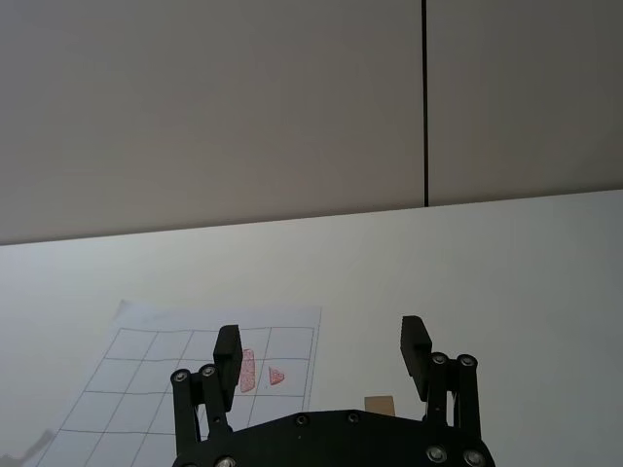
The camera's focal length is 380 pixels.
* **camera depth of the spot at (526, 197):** 44.3 centimetres
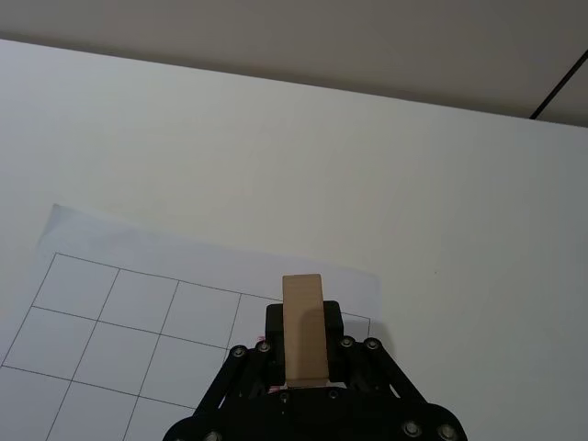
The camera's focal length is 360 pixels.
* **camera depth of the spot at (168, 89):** 28.2 centimetres
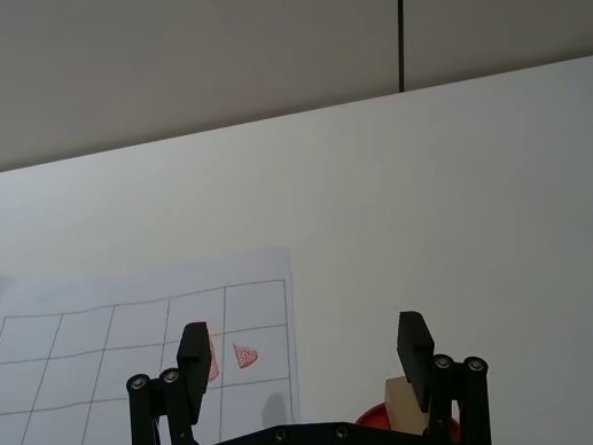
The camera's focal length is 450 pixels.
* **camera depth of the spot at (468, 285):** 28.0 centimetres
